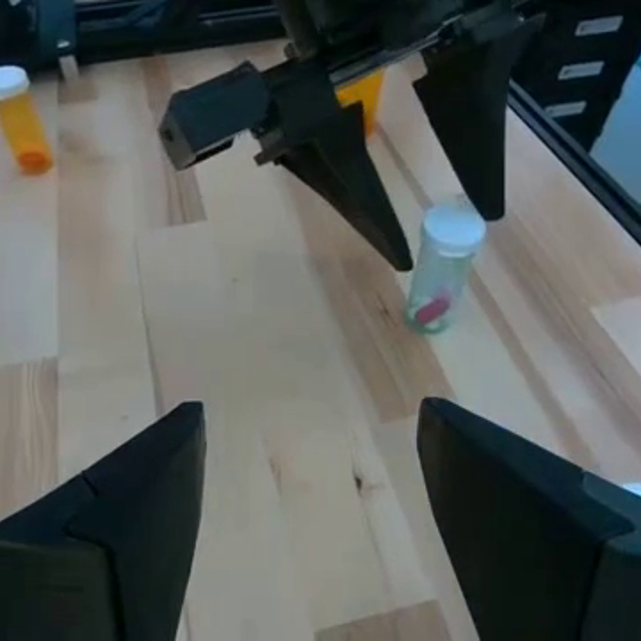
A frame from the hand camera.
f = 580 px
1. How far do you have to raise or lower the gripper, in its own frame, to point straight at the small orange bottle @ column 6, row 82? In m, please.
up 0.07 m
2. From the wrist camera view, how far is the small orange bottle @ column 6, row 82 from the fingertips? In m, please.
around 0.31 m
